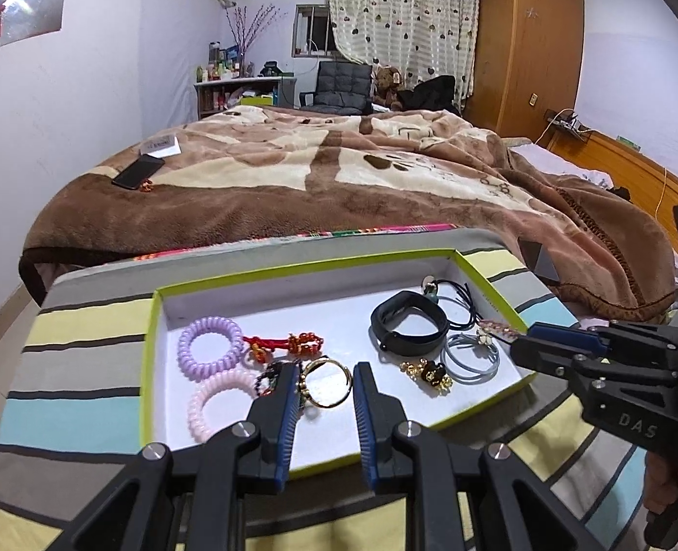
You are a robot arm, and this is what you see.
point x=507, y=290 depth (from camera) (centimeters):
30.0
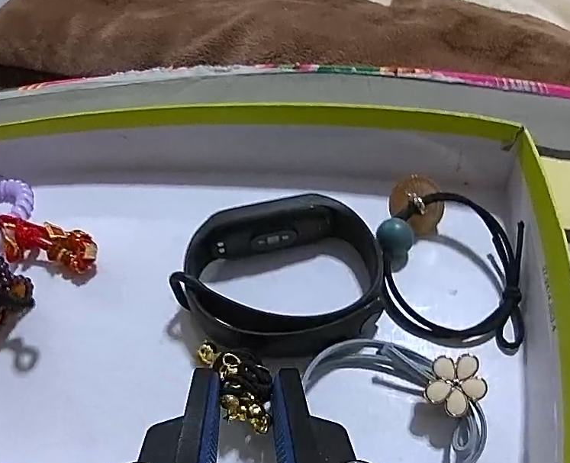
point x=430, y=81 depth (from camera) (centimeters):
23.9
